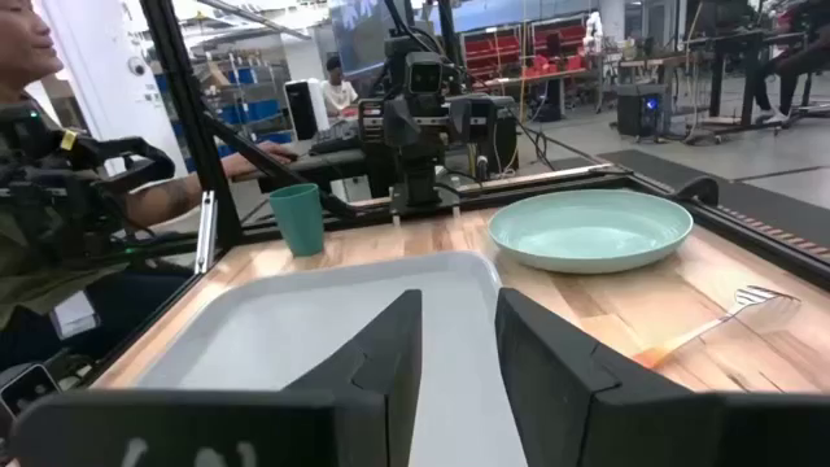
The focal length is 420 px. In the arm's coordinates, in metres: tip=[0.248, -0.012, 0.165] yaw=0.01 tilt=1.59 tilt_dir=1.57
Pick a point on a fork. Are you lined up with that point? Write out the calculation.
Fork: at (754, 296)
Where the gripper would land if lowered straight down: below the image
Offset right in the image ≈ 0.294 m
Offset up in the image ≈ 0.267 m
Image right, in the arm's axes = (cos(yaw), sin(yaw)) = (cos(0.01), sin(0.01)) = (1.000, 0.010)
Image up, in the arm's axes = (-sin(yaw), cos(yaw)) = (-0.010, 1.000)
Move = offset right × image right + offset up × image up = 0.294 × (1.000, 0.010) + 0.267 × (-0.010, 1.000) = (0.291, 0.270) m
New position = tip + move = (0.248, -0.012) + (0.291, 0.270) = (0.539, 0.258) m
Length of the move = √(0.291² + 0.270²) = 0.397 m
Lined up (within 0.02 m)? 0.397 ≥ 0.02, so no
